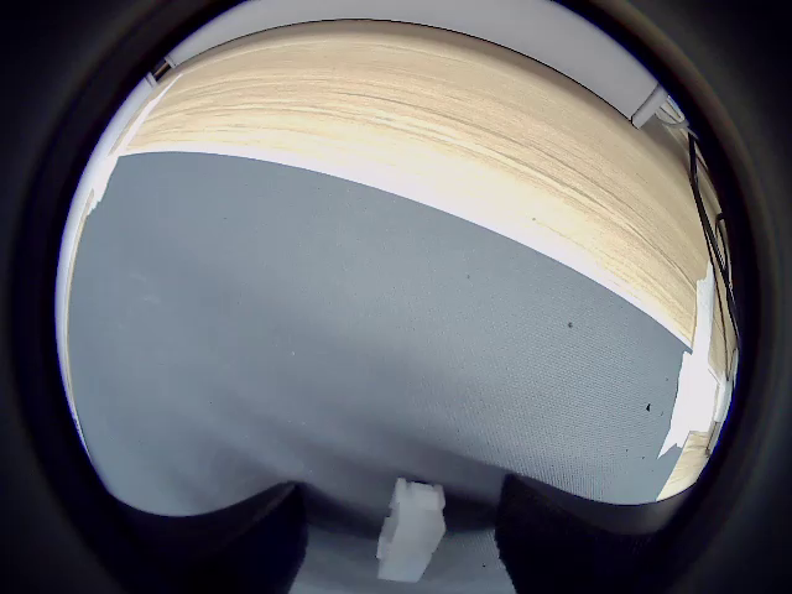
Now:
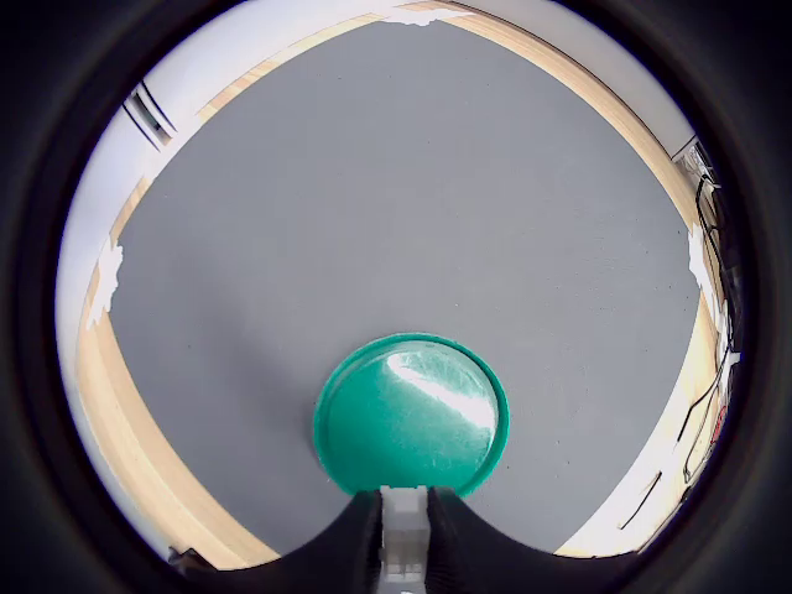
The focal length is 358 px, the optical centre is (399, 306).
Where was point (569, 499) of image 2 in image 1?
out of view
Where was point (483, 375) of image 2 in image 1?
out of view
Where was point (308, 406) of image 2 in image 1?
out of view
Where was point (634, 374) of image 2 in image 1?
out of view
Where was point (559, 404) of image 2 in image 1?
out of view
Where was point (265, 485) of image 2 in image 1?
out of view
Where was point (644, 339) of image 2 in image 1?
out of view
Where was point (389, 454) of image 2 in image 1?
out of view
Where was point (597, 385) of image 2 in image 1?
out of view
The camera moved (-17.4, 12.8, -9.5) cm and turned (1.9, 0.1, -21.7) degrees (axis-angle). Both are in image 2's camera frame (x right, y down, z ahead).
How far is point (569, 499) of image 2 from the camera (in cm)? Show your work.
In image 1: out of view, so can't triangulate
Estimated depth ≈ 14.2 cm
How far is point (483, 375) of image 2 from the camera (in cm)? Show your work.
In image 1: out of view, so can't triangulate
Estimated depth ≈ 14.9 cm
